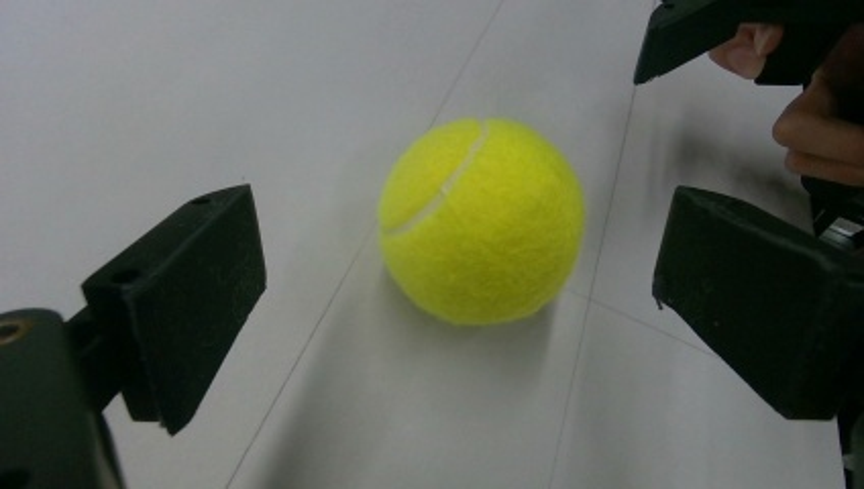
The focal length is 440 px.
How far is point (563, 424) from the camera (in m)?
0.155
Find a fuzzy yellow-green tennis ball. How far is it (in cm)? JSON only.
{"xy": [481, 208], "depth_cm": 11.8}
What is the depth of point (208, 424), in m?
0.133
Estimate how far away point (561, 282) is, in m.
0.134
